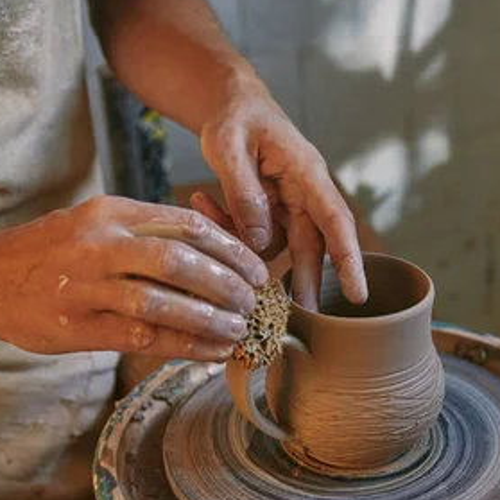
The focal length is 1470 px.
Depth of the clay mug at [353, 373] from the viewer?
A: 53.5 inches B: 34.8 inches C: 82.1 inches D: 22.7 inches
B
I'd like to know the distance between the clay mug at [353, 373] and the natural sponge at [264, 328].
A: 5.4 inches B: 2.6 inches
B
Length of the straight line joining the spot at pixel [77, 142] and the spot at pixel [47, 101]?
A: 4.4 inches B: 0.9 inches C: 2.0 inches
C
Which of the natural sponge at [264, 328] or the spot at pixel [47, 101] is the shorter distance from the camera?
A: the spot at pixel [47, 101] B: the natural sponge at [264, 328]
B
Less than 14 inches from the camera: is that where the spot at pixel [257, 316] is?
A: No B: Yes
A
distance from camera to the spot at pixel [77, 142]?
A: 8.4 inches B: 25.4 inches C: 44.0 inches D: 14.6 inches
C
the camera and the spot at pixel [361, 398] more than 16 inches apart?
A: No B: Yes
B
